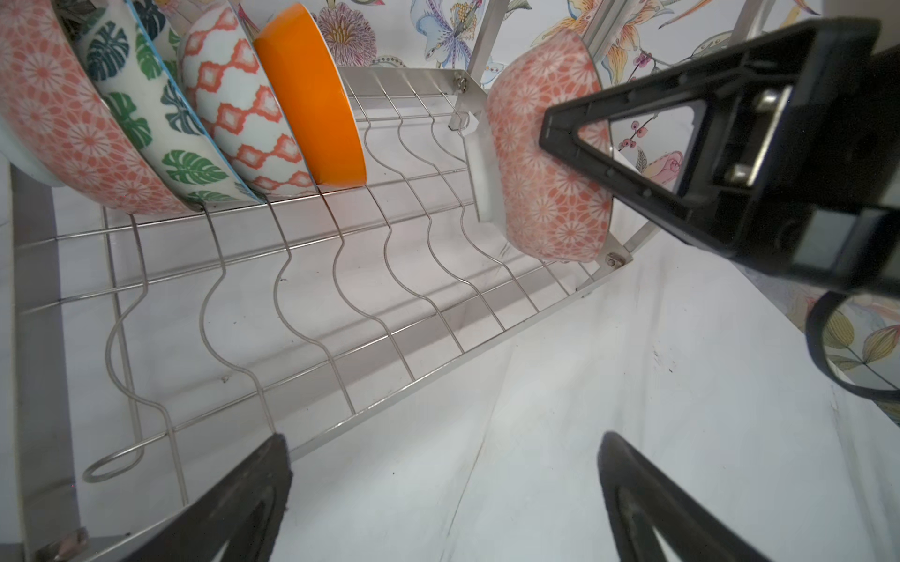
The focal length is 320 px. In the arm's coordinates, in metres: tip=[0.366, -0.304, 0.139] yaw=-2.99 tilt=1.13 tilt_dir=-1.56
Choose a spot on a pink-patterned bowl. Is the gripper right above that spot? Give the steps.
Pink-patterned bowl: pixel (558, 207)
Where the gripper would land: (382, 492)
Gap right in the picture ≈ 0.050 m
Gap up in the picture ≈ 0.096 m
Picture right, in the arm's axes = (cos(yaw), sin(yaw)) = (cos(-2.99), sin(-2.99)) = (-0.989, -0.151)
Picture up, in the arm's axes = (-sin(yaw), cos(yaw)) = (0.151, -0.989)
Move = gap right · picture right + gap up · picture up = 0.050 · (-0.989, -0.151) + 0.096 · (0.151, -0.989) = (-0.035, -0.102) m
Goal = tip + move = (0.366, -0.304) + (-0.035, -0.102) = (0.331, -0.406) m
Distance to move = √((-0.035)² + (-0.102)²) = 0.108 m
Lined up (within 0.02 m)? 0.108 ≥ 0.02, so no
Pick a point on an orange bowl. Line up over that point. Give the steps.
Orange bowl: pixel (292, 49)
Where the gripper would land: (382, 492)
Gap right in the picture ≈ -0.095 m
Gap up in the picture ≈ 0.196 m
Picture right, in the arm's axes = (cos(yaw), sin(yaw)) = (cos(-2.99), sin(-2.99)) = (-0.989, -0.151)
Picture up, in the arm's axes = (-sin(yaw), cos(yaw)) = (0.151, -0.989)
Move = gap right · picture right + gap up · picture up = -0.095 · (-0.989, -0.151) + 0.196 · (0.151, -0.989) = (0.124, -0.179) m
Goal = tip + move = (0.366, -0.304) + (0.124, -0.179) = (0.490, -0.483) m
Distance to move = √(0.124² + (-0.179)²) = 0.218 m
Lined up before the move (within 0.02 m)? 0.218 ≥ 0.02, so no
